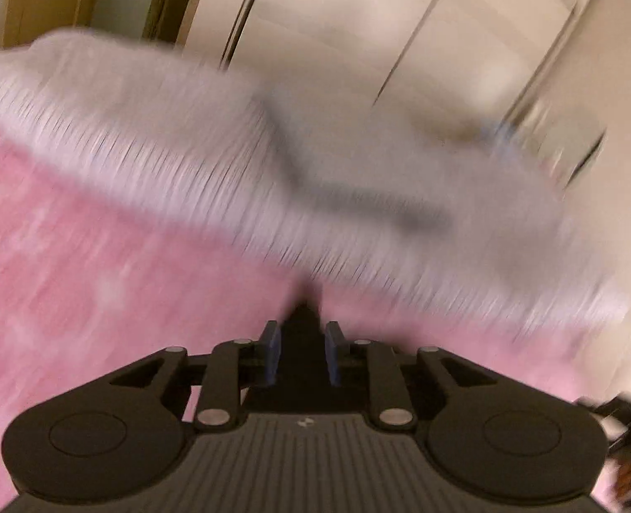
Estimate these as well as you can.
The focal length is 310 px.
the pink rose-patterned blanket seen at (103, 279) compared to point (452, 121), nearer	The pink rose-patterned blanket seen at (103, 279).
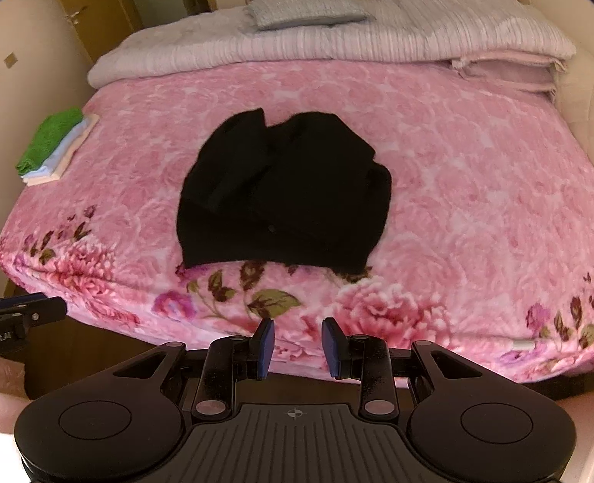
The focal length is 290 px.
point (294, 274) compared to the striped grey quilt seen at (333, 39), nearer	Point (294, 274).
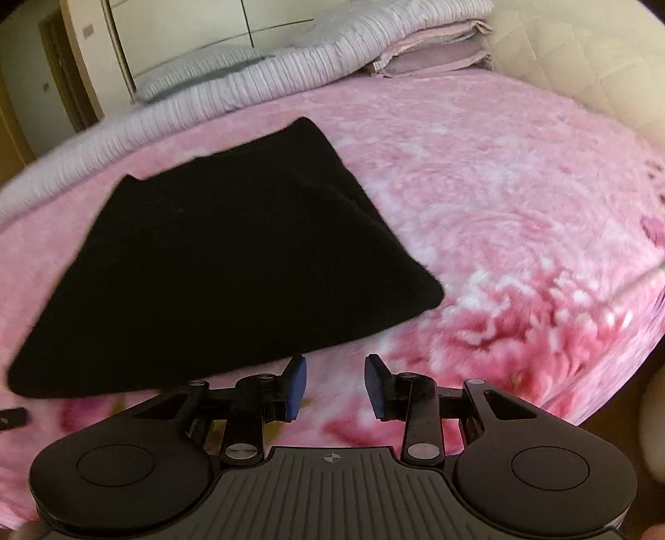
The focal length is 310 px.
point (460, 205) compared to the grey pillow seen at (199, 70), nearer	Point (460, 205).
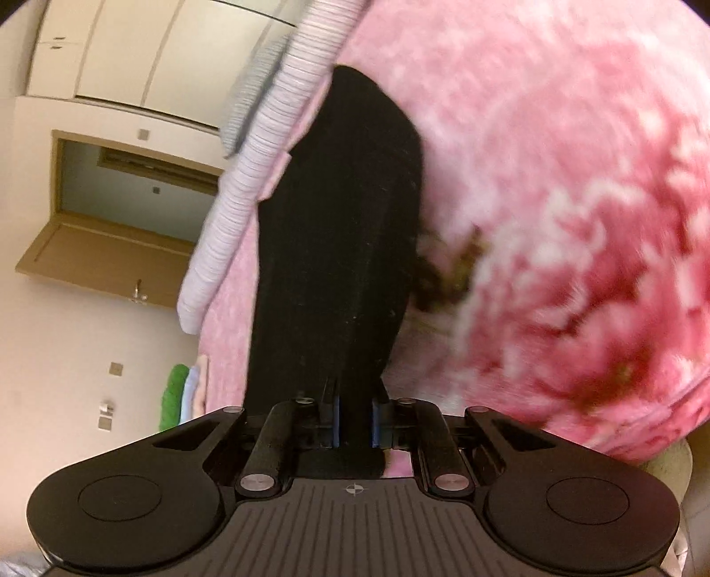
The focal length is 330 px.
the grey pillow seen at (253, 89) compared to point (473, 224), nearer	Point (473, 224).
